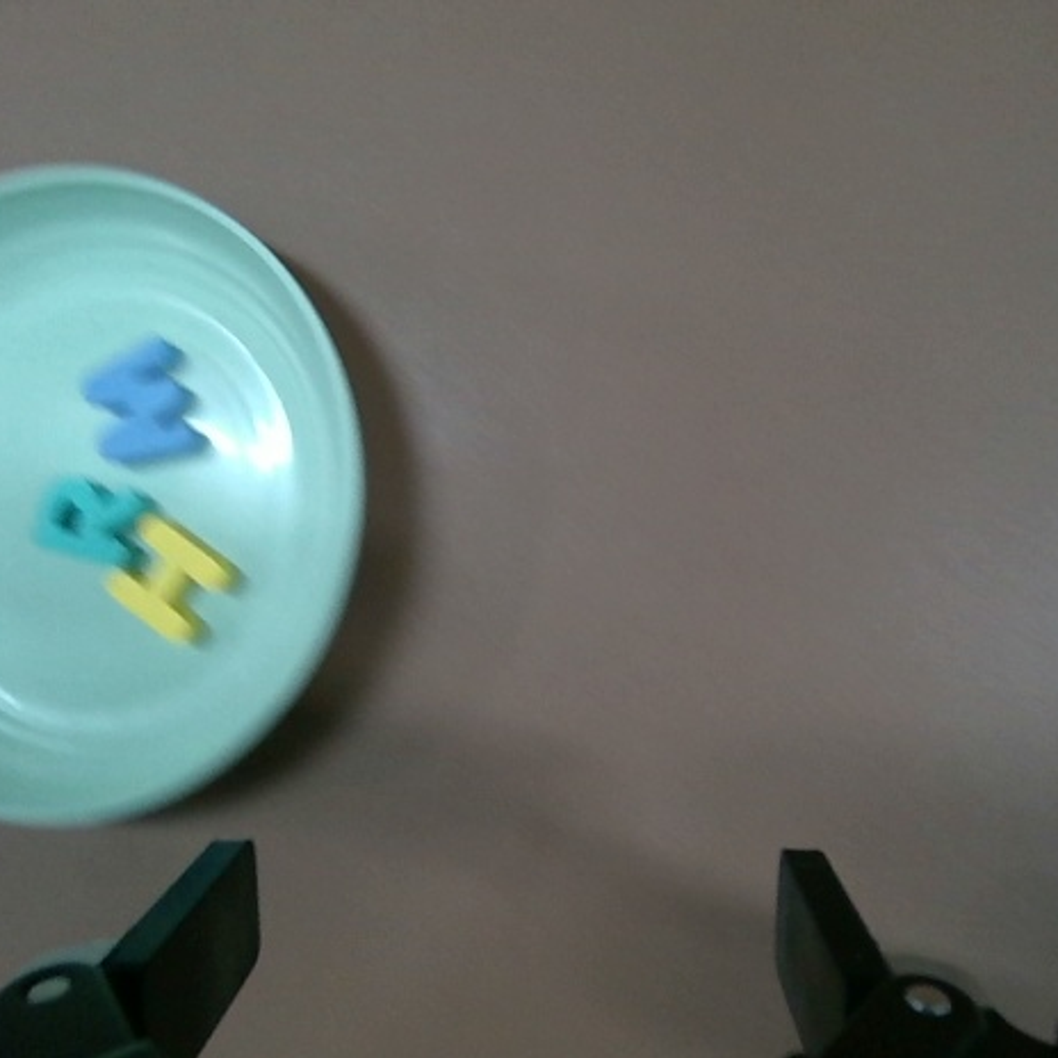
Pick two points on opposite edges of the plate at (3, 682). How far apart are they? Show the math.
Physical size ~ 19.6 cm
Opposite edges: (101, 167), (101, 819)
Size in pixels = 819 - 167 = 652 px
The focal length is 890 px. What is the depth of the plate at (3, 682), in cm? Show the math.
Distance = focal length * physical size / size in pixels = 890 * 19.6 / 652 = 26.8 cm
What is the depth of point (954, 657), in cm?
25.7
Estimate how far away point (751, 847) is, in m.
0.262
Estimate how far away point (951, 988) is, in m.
0.105
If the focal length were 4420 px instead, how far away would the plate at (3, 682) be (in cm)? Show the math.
Distance = focal length * physical size / size in pixels = 4420 * 19.6 / 652 = 132.9 cm
